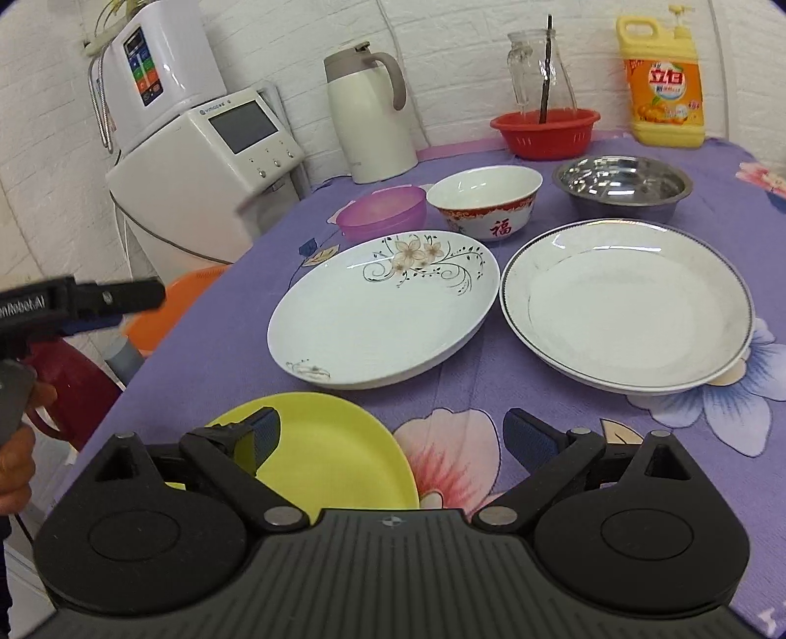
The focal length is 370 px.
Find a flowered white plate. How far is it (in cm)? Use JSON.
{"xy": [387, 305], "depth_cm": 29.8}
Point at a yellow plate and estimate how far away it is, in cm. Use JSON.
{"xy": [324, 456], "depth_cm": 19.4}
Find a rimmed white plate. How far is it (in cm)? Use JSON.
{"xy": [629, 305], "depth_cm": 21.3}
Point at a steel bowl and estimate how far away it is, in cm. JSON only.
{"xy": [624, 179], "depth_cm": 30.5}
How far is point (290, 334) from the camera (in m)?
0.277
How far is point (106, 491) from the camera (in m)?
0.049
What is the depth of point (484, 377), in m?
0.214
